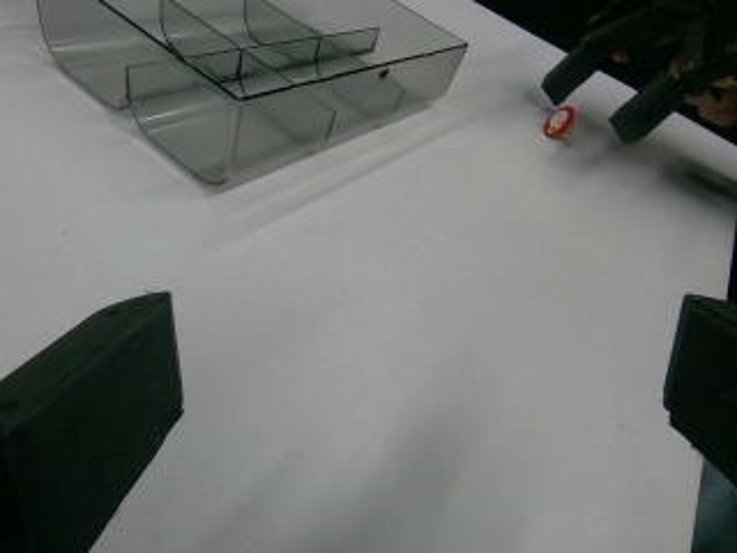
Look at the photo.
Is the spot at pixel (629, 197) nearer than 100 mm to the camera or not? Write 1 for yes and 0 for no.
0
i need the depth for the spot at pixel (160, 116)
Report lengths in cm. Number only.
20.5
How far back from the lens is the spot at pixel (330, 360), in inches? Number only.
6.6
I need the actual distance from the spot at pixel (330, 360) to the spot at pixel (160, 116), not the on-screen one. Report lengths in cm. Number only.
12.4
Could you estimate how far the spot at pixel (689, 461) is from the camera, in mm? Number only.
184
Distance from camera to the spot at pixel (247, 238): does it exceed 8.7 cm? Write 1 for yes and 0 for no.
1
